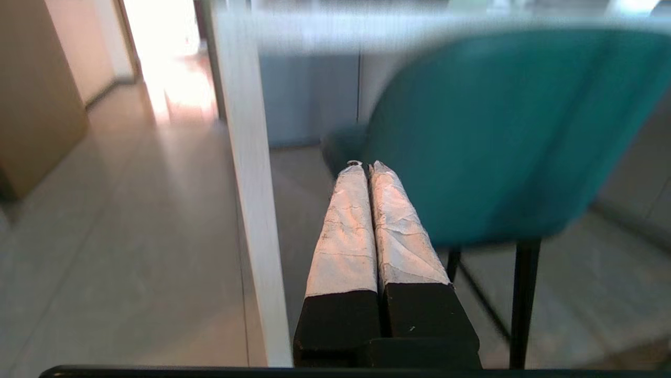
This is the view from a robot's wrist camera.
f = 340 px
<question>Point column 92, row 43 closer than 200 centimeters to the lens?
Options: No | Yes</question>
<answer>No</answer>
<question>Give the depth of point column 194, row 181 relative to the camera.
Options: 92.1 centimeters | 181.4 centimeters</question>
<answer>181.4 centimeters</answer>
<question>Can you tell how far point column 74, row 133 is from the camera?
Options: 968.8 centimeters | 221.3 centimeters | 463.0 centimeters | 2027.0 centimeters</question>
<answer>221.3 centimeters</answer>
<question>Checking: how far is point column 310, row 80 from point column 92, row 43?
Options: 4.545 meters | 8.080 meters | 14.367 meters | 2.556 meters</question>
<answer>2.556 meters</answer>
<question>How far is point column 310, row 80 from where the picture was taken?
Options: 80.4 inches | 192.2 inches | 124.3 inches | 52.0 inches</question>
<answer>80.4 inches</answer>
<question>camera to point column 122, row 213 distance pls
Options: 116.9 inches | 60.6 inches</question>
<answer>60.6 inches</answer>
